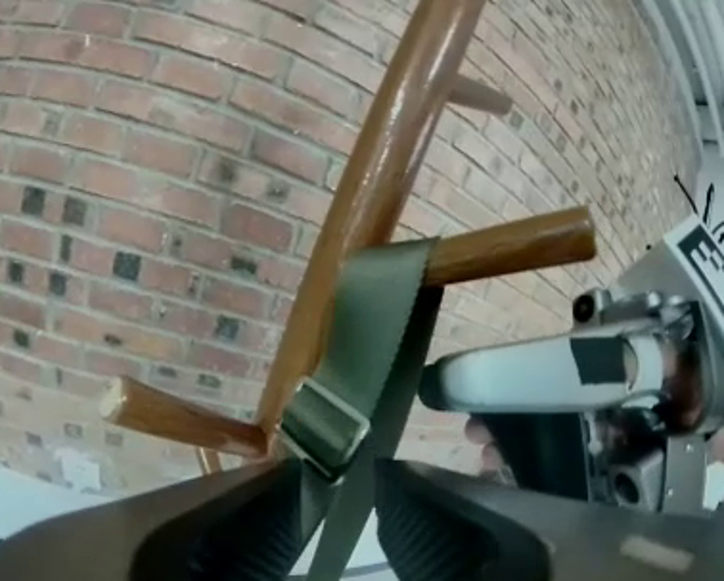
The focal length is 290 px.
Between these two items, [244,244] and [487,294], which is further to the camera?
[487,294]

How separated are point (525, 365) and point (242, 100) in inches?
18.22

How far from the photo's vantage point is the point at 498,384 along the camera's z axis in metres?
0.103

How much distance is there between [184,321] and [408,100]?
444mm

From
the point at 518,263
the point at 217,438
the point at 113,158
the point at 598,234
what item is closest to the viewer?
the point at 518,263

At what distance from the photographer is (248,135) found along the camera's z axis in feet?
1.248

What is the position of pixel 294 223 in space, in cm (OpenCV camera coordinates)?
(-10.5, -10.6, 44.3)

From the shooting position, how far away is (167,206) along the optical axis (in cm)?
36.3

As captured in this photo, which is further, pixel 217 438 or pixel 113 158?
pixel 113 158

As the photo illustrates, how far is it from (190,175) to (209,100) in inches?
4.40

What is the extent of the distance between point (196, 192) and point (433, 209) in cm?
40.1

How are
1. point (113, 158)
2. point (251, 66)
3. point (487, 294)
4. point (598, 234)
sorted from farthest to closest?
point (598, 234), point (487, 294), point (251, 66), point (113, 158)

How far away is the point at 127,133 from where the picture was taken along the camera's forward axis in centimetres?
31.2

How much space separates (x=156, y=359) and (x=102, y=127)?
37.2 cm

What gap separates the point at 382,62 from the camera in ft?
1.370

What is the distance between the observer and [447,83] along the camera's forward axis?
0.127 metres

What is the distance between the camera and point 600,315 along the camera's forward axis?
14.7 centimetres

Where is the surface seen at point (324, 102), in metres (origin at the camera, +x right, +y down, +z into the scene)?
(-0.053, -0.290, 0.407)

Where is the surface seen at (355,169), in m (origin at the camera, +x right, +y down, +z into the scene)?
(-0.003, -0.055, 0.127)

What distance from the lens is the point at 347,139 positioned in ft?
1.431

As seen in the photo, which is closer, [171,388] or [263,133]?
[263,133]

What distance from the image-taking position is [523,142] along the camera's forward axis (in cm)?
56.7

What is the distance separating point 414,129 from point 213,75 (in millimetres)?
392
